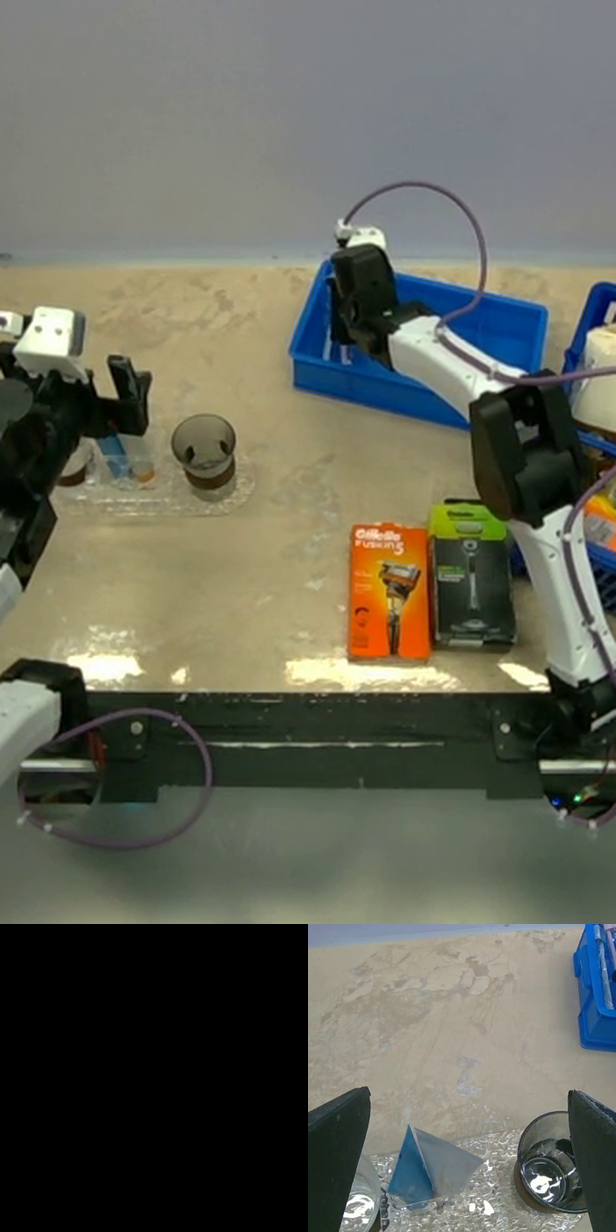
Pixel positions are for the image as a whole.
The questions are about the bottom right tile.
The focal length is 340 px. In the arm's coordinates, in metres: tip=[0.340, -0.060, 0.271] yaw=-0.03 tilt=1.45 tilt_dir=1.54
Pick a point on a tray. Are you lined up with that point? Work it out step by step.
Tray: pixel (490, 1227)
Going straight down, the gripper lands at: (465, 1161)
Error right in the image ~ 0.028 m
Error up in the image ~ -0.022 m
Image right, in the arm's axes = (cos(yaw), sin(yaw)) = (cos(-0.03), sin(-0.03)) = (1.000, -0.030)
Image up, in the arm's axes = (-sin(yaw), cos(yaw)) = (0.030, 1.000)
Move = error right * image right + error up * image up = 0.028 * (1.000, -0.030) + (-0.022) * (0.030, 1.000) = (0.027, -0.023) m
New position = tip + move = (0.340, -0.060) + (0.027, -0.023) = (0.367, -0.083) m
Length of the move = sqrt(0.027**2 + (-0.023)**2) = 0.035 m
Lined up (within 0.02 m)? 0.035 >= 0.02, so no
